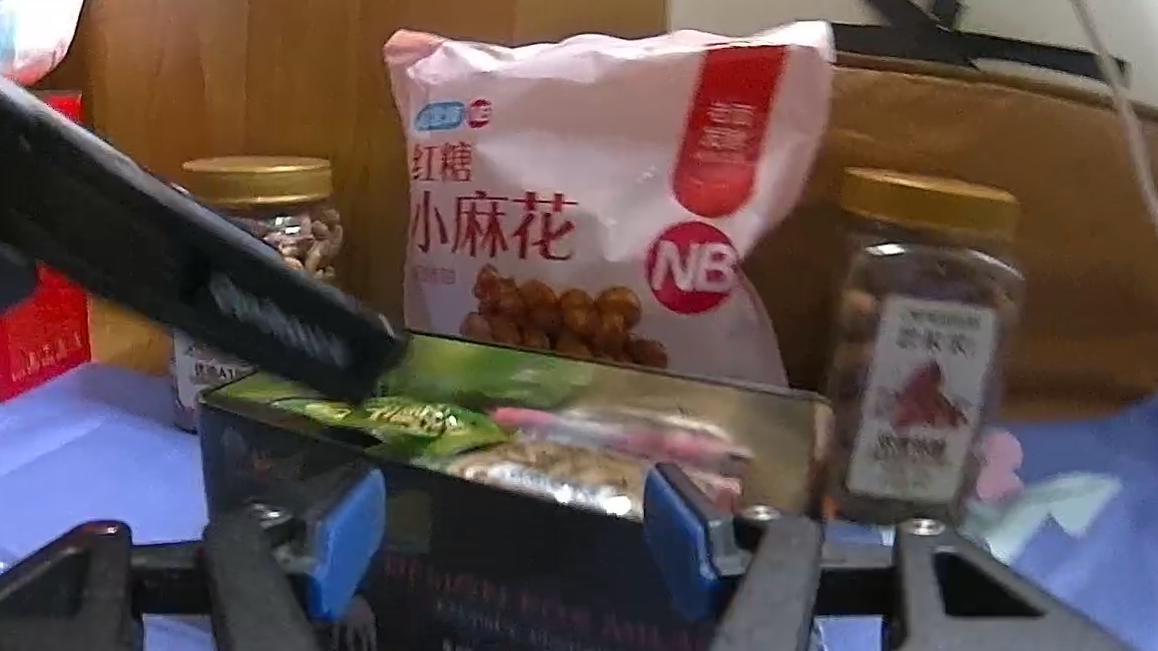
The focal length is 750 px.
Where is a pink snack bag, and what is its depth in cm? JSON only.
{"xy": [593, 187], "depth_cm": 35.4}
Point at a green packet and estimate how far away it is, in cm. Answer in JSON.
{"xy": [410, 426], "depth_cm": 23.6}
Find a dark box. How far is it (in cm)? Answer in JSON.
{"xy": [488, 584], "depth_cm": 19.8}
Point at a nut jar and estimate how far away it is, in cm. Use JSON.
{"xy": [931, 291], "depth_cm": 29.7}
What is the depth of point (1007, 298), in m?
0.286
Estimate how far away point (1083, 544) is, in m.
0.247
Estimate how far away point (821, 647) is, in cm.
23.2
